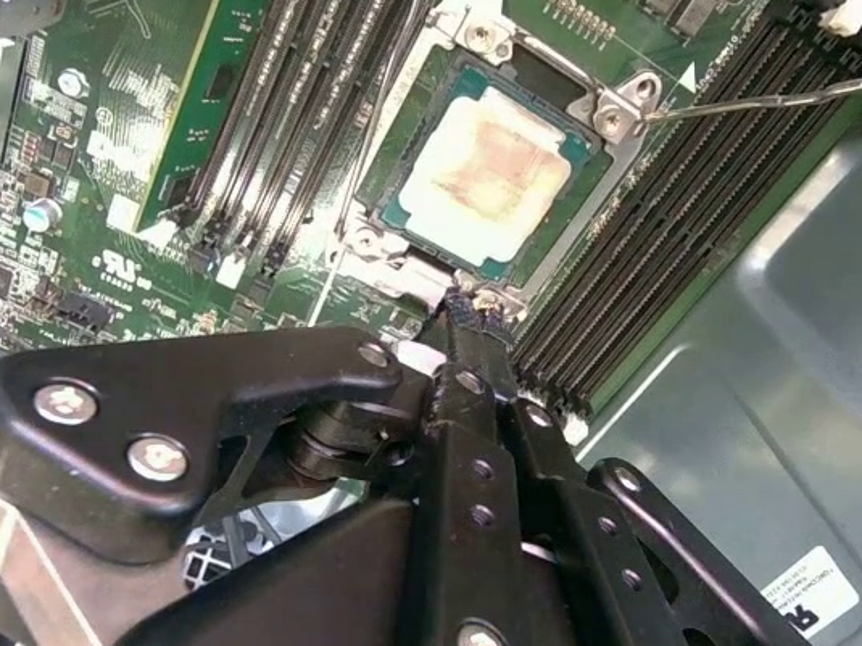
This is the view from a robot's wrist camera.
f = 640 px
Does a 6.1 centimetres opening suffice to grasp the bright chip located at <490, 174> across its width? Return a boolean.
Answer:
True
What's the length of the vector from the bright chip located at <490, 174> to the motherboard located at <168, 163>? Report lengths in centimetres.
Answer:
Around 9.2 centimetres
